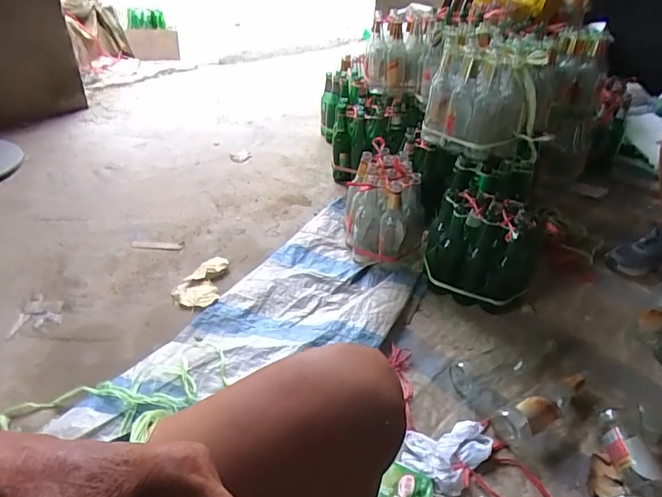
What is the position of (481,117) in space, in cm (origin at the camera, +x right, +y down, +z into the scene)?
(43.9, -38.2, 132.3)

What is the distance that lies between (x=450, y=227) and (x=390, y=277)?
0.227 m

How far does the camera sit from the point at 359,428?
0.322m

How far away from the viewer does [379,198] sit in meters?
1.316

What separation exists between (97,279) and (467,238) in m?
1.044

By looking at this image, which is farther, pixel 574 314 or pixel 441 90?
pixel 441 90

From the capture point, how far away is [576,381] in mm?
1005

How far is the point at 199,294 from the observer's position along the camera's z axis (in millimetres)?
1238

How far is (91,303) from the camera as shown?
120.3 cm

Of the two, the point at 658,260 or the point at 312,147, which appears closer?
the point at 658,260

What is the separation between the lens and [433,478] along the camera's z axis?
82.4 centimetres

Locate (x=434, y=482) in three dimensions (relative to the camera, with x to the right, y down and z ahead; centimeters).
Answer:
(18.7, 42.2, 82.1)

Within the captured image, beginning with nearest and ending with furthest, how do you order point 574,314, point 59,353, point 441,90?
point 59,353 → point 574,314 → point 441,90

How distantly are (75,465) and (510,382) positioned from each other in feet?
3.264

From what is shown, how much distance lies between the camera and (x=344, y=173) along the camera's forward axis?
1.877 m

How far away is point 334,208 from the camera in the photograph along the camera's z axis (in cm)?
163.4

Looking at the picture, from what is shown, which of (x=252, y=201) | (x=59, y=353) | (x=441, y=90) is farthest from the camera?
(x=252, y=201)

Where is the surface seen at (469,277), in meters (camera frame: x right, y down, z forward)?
(0.371, 0.078, 1.218)

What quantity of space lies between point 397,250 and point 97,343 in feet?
2.721

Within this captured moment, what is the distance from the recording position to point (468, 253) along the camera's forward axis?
3.932 ft

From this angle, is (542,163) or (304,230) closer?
(304,230)

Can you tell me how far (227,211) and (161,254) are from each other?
1.043 ft

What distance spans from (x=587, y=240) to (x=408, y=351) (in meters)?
1.024
